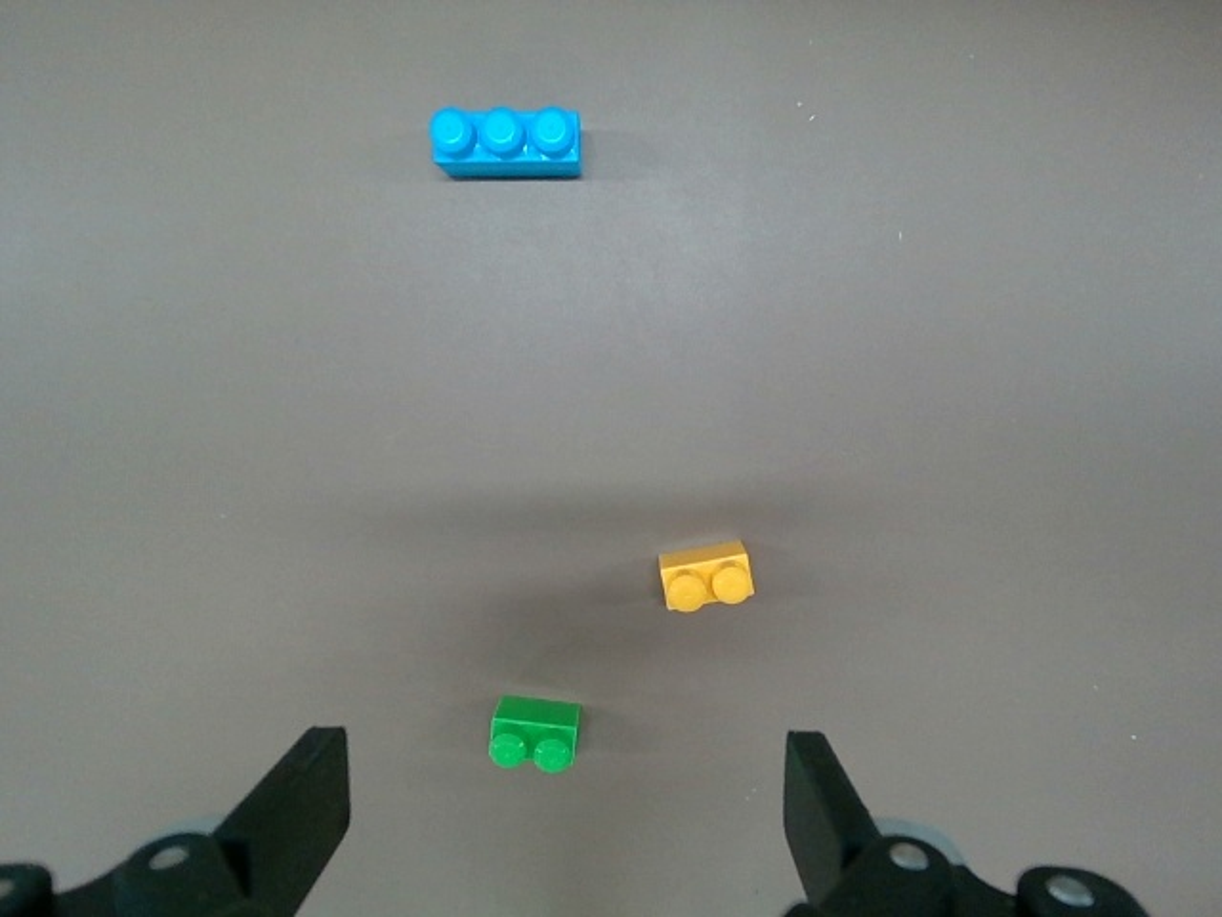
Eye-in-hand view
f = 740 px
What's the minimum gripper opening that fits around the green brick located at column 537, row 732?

2.5 inches.

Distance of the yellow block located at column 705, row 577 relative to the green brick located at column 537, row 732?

6.7 inches.

